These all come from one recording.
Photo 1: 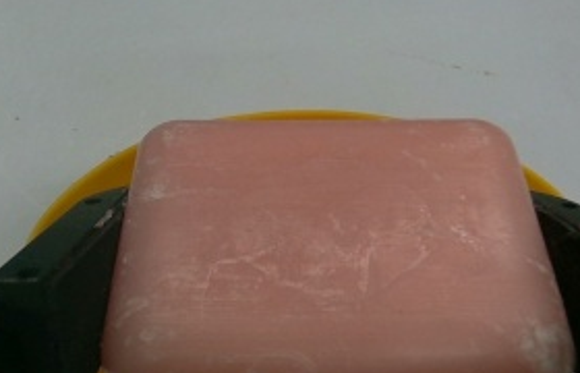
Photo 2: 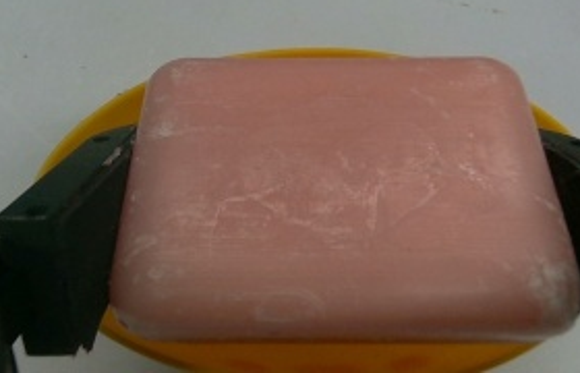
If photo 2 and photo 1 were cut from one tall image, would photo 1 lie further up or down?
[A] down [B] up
[B]
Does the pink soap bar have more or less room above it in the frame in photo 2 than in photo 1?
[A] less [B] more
[A]
